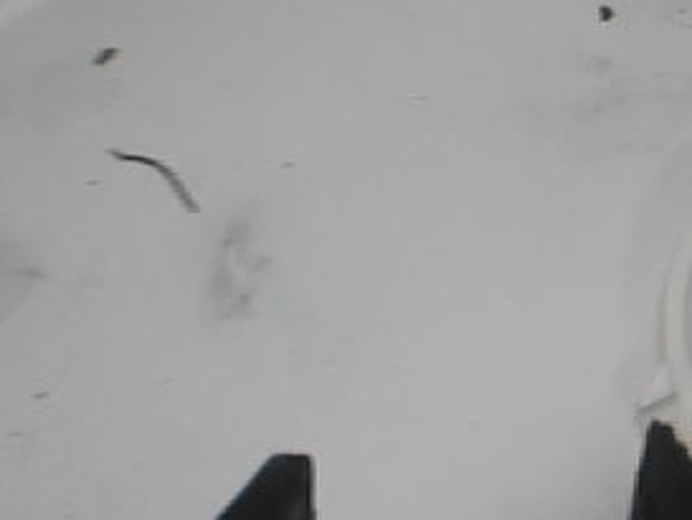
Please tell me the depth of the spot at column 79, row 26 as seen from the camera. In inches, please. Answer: 16.1 in
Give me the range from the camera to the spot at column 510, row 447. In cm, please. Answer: 34.9 cm
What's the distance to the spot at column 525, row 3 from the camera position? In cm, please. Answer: 38.6 cm
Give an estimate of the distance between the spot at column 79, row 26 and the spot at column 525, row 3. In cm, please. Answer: 14.2 cm
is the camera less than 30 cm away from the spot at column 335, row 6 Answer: no
